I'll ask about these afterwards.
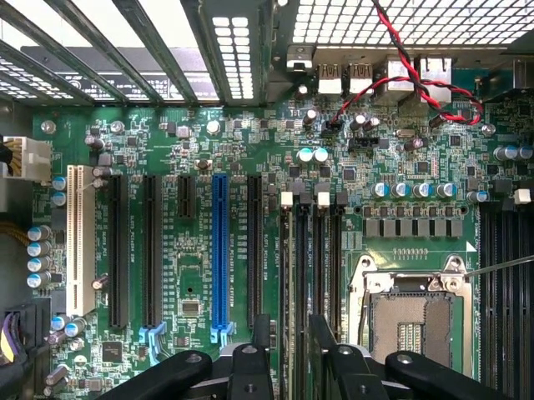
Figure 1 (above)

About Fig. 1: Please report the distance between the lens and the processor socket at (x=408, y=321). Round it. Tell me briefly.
Somewhere near 20 centimeters.
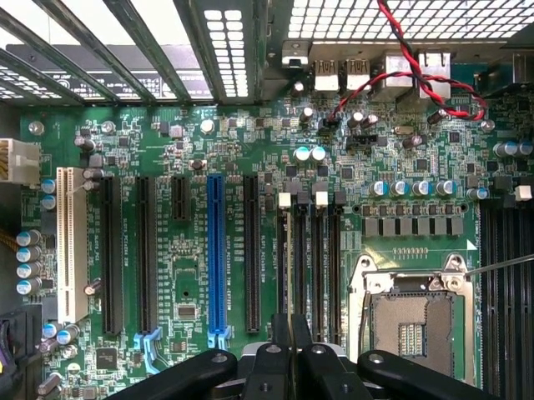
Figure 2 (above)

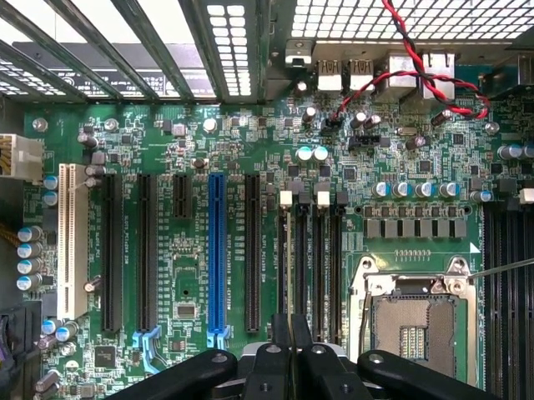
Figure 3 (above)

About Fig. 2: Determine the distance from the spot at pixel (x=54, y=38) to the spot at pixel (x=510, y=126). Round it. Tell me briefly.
29 centimeters
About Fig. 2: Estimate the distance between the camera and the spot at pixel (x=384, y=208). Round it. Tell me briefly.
About 20 centimeters from the camera.
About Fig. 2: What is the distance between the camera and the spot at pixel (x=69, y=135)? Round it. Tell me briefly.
19 centimeters or so.
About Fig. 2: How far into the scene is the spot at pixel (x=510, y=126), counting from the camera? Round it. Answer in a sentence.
I'd estimate 20 centimeters.
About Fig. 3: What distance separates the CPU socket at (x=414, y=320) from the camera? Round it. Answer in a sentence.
The CPU socket at (x=414, y=320) sits about 20 centimeters away.
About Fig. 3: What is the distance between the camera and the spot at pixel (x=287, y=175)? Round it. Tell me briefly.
About 20 centimeters from the camera.
